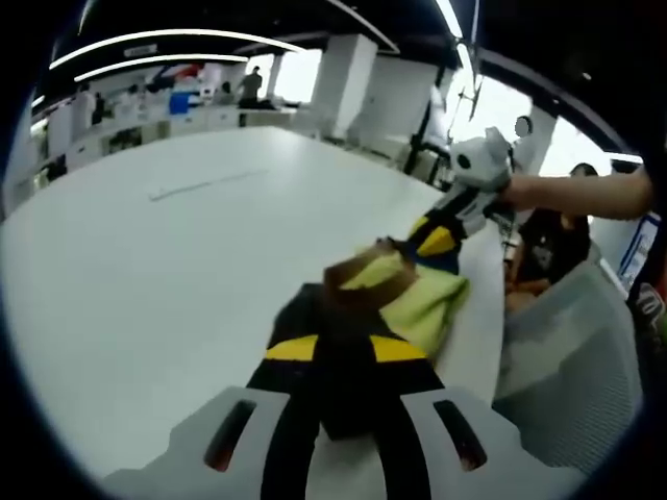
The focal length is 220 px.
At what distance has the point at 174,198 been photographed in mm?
314

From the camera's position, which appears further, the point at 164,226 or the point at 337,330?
the point at 164,226

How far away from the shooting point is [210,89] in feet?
12.033

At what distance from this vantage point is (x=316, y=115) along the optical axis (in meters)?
2.426

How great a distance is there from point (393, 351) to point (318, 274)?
0.572 feet

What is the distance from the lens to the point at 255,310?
7.74 inches

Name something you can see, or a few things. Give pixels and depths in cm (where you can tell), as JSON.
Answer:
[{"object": "grey mesh chair", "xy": [568, 365]}, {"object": "white table", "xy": [156, 271], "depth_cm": 19.0}, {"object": "yellow garment", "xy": [419, 300], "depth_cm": 14.9}, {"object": "person", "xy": [547, 245]}]

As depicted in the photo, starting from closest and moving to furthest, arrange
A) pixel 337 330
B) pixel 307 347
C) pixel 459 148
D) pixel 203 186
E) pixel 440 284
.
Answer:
pixel 307 347
pixel 337 330
pixel 440 284
pixel 459 148
pixel 203 186

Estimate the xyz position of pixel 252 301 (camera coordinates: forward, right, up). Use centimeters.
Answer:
(20.4, -8.9, -5.6)

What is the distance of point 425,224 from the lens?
0.289 meters

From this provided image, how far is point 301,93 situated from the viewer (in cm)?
436.0

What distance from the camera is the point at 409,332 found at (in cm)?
13.5

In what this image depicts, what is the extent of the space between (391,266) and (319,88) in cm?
481.0

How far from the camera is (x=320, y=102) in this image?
149.98 inches

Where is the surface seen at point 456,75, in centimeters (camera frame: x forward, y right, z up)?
(306.5, 235.8, 348.3)

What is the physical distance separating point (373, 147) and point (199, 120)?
12.602ft

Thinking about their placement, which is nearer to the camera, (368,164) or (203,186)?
(203,186)

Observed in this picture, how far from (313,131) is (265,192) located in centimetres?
249.5
